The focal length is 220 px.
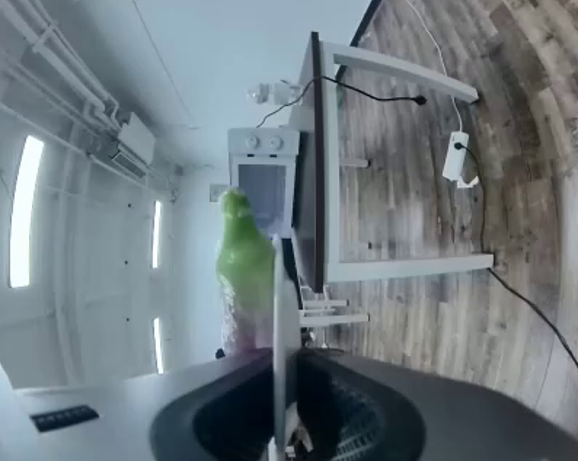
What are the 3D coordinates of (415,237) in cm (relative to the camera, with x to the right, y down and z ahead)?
(75.7, 4.1, 120.4)

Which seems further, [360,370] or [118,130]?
[118,130]

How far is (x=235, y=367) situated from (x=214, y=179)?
212.40 inches

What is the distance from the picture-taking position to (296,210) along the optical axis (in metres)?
0.832

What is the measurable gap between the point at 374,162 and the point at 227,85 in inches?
82.08

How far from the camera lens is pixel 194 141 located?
12.675 ft

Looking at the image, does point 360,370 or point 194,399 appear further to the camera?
point 360,370

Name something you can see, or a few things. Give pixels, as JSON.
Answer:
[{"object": "plate", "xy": [284, 346]}]

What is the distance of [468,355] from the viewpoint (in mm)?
749

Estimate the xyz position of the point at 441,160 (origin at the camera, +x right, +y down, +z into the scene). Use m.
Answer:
(0.792, -0.369, 0.979)

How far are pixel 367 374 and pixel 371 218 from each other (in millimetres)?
1809

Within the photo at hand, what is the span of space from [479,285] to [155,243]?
4.247 m

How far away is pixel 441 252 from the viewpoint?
99.0 cm

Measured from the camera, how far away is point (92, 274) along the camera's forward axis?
8.720ft

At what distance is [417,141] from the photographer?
3.828ft

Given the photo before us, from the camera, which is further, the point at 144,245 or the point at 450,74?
the point at 144,245

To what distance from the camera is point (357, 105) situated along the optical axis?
1.948 m

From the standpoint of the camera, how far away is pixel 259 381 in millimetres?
77
